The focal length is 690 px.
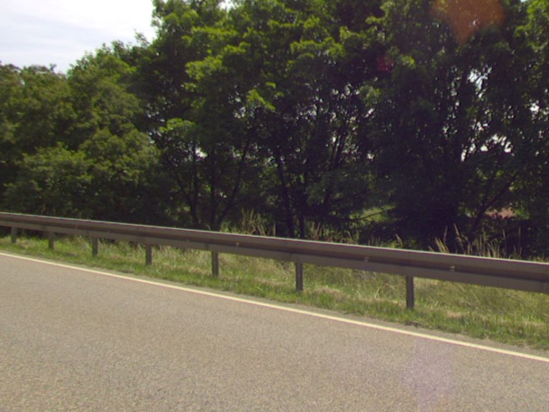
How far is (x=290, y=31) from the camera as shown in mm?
23087

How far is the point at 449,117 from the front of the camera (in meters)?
18.0

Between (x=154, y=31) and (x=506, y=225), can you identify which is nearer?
(x=506, y=225)

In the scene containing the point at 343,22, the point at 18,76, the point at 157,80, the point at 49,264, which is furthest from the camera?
the point at 157,80

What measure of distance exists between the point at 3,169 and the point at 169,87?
31.4 feet

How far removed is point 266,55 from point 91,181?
8.95 meters

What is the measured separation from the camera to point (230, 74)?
22031 millimetres

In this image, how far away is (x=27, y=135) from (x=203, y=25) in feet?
32.7

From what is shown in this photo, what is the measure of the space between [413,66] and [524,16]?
3.32 metres

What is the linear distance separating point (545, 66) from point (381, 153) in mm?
4937

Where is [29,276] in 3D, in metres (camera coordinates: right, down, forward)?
(-3.86, 1.07, 11.73)

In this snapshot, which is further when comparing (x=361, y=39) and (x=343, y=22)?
(x=343, y=22)

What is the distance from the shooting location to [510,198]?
24623 millimetres

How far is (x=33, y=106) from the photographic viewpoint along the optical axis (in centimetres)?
2219

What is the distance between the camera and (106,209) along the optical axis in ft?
71.7

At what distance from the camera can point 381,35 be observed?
65.2 feet

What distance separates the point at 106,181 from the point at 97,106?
400cm

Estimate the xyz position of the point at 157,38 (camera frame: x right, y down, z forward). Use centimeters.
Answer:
(-514, -736, 3140)

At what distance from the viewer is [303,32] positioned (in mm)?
23431

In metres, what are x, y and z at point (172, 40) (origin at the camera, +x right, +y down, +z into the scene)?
(-4.01, -6.45, 27.86)

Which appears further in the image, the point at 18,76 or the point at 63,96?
the point at 18,76

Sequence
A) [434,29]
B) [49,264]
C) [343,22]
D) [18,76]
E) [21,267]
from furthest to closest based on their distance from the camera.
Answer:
[18,76] > [343,22] > [434,29] > [49,264] > [21,267]

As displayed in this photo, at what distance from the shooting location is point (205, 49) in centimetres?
2680
